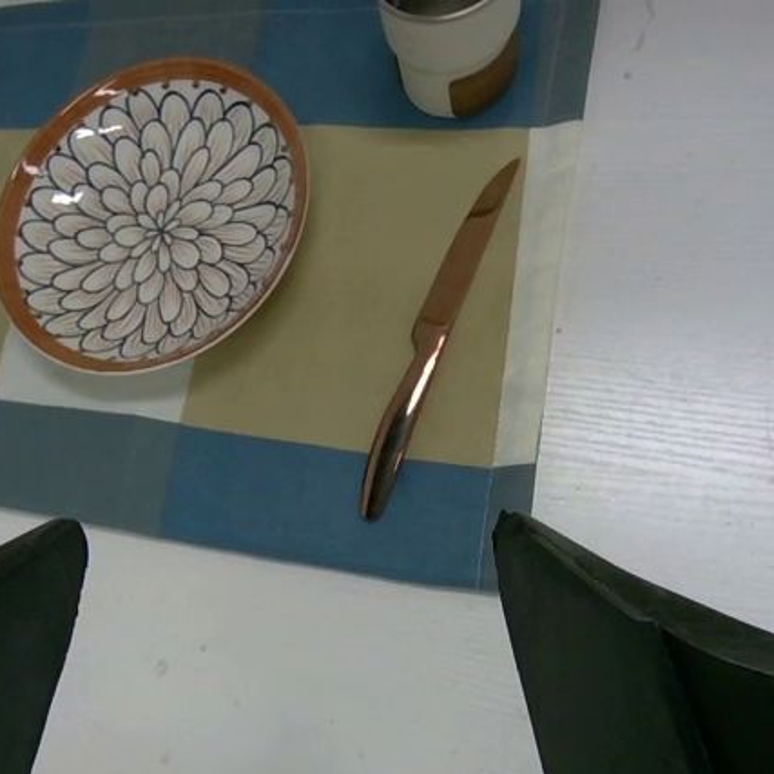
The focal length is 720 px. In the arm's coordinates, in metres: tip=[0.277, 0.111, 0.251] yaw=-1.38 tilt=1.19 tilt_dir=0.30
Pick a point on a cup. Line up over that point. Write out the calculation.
Cup: at (446, 40)
Where the gripper would land: (429, 606)
Error right in the image ≈ 0.036 m
Error up in the image ≈ 0.270 m
Image right, in the arm's axes = (cos(yaw), sin(yaw)) = (cos(-1.38), sin(-1.38)) = (0.190, -0.982)
Image up, in the arm's axes = (-sin(yaw), cos(yaw)) = (0.982, 0.190)
Move = error right * image right + error up * image up = 0.036 * (0.190, -0.982) + 0.270 * (0.982, 0.190) = (0.272, 0.016) m
New position = tip + move = (0.277, 0.111) + (0.272, 0.016) = (0.549, 0.127) m
Distance to move = sqrt(0.272^2 + 0.016^2) = 0.272 m
Lined up before the move (within 0.02 m)? 0.272 >= 0.02, so no
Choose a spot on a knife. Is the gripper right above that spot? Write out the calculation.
Knife: at (435, 347)
Where the gripper would land: (429, 606)
Error right in the image ≈ 0.014 m
Error up in the image ≈ 0.134 m
Image right, in the arm's axes = (cos(yaw), sin(yaw)) = (cos(-1.38), sin(-1.38)) = (0.190, -0.982)
Image up, in the arm's axes = (-sin(yaw), cos(yaw)) = (0.982, 0.190)
Move = error right * image right + error up * image up = 0.014 * (0.190, -0.982) + 0.134 * (0.982, 0.190) = (0.134, 0.012) m
New position = tip + move = (0.277, 0.111) + (0.134, 0.012) = (0.411, 0.123) m
Distance to move = sqrt(0.134^2 + 0.012^2) = 0.135 m
Lined up (within 0.02 m)? 0.135 >= 0.02, so no
